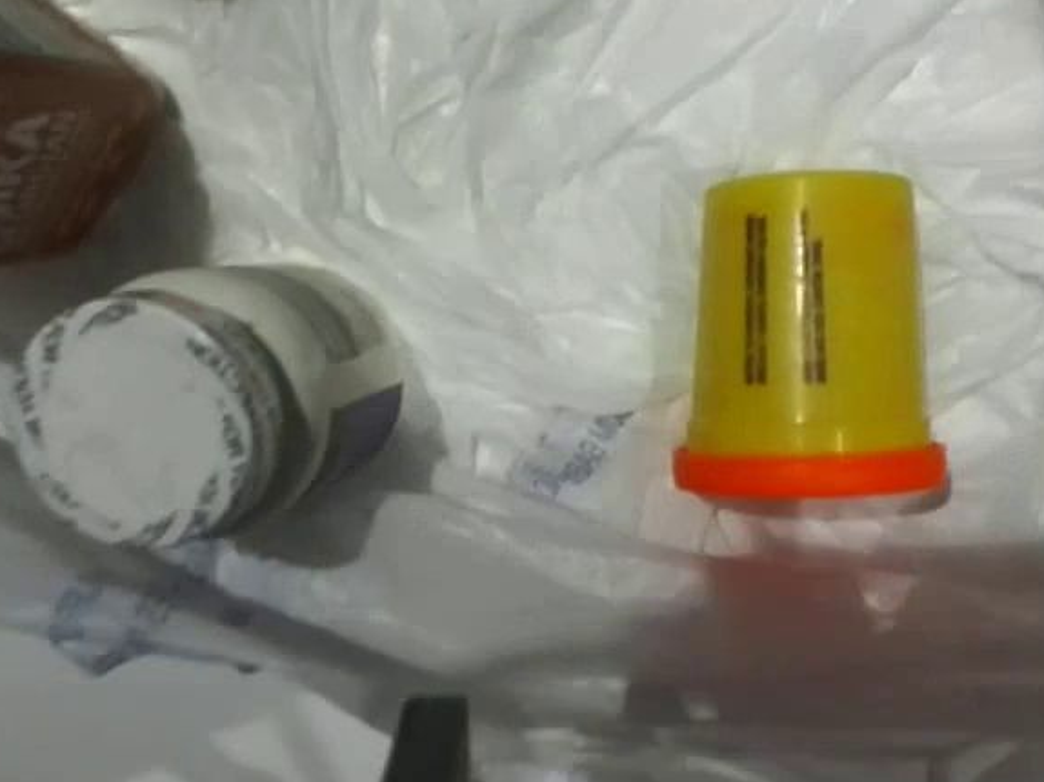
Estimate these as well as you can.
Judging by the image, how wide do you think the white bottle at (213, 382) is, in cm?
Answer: roughly 4.2 cm
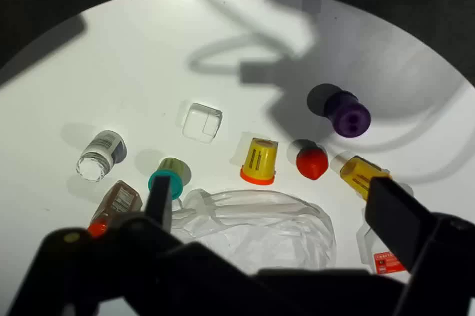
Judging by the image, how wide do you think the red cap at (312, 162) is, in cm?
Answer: roughly 4.3 cm
